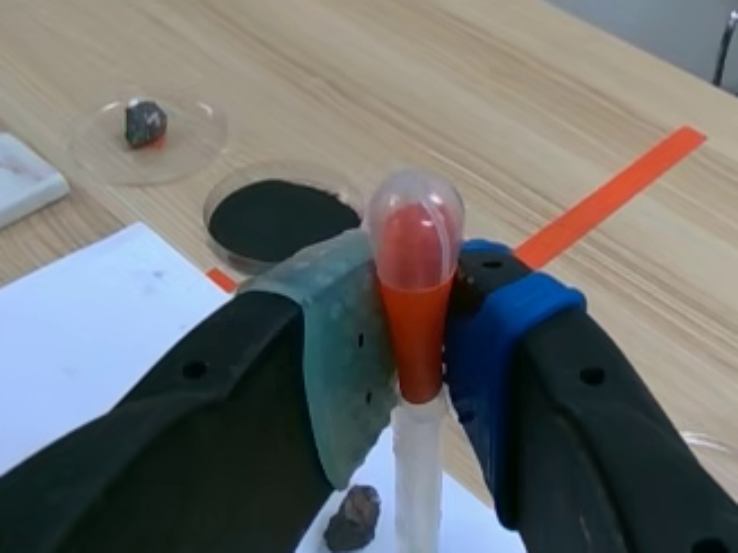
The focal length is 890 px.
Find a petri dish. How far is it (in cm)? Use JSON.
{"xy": [197, 134], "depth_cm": 55.5}
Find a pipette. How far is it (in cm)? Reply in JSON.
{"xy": [416, 211], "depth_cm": 9.8}
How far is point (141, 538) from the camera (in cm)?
7.1
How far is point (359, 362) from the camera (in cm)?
10.7
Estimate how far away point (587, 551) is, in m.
0.07
